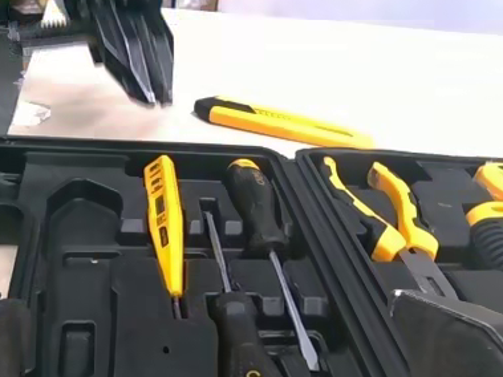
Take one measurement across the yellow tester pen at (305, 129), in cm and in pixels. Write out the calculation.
Actual span ≈ 14.5 cm
Edges: (195, 106), (373, 144)
Span in the image = sqrt((373 - 195)^2 + (144 - 106)^2) = 182 px
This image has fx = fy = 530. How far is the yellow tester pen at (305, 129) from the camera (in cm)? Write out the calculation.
Depth = focal length * actual span / span in the image = 530 * 14.5 / 182 = 42.2 cm
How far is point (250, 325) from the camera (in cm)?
21.3
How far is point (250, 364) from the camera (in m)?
0.195
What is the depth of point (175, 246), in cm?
25.1
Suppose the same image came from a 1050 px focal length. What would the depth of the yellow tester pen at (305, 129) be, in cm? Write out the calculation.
Depth = focal length * actual span / span in the image = 1050 * 14.5 / 182 = 83.7 cm
